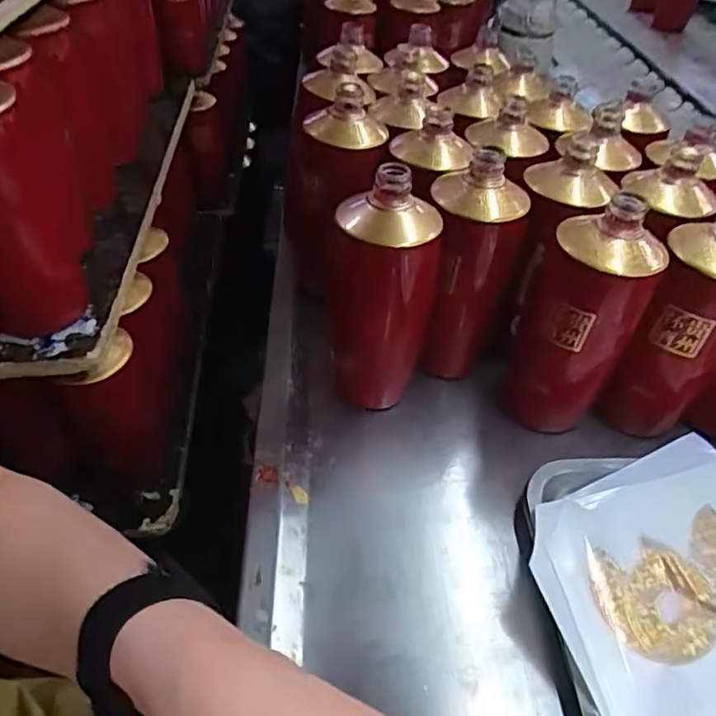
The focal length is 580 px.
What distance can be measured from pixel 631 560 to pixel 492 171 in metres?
0.30

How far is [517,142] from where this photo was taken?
54.3 centimetres

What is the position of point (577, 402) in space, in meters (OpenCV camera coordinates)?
(0.185, 0.038, 0.492)

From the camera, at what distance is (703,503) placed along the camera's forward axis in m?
0.44

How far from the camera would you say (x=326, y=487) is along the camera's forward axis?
1.494 ft

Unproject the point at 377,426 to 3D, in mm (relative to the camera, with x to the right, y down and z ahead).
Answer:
(16, 59, 497)

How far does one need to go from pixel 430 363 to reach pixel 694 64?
1292 millimetres

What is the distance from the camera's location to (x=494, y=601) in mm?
396

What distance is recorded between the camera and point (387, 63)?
670 millimetres

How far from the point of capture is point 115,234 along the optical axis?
54.9 cm

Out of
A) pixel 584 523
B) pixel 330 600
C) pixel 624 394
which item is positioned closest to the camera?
pixel 330 600

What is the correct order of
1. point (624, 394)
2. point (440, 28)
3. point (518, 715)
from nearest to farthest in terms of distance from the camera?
point (518, 715), point (624, 394), point (440, 28)

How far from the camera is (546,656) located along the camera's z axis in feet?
1.22

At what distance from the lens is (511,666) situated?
14.46 inches

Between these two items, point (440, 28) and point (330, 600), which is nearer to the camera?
point (330, 600)

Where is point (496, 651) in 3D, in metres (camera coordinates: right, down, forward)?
(0.089, 0.187, 0.373)

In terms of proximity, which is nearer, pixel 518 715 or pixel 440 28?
pixel 518 715

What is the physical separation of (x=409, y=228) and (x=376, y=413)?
175 millimetres

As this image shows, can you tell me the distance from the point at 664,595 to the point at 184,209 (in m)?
0.89

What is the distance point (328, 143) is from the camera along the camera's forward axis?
0.51m

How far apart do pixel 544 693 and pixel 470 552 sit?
9.6 cm

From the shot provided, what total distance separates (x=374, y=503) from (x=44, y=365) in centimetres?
27.0
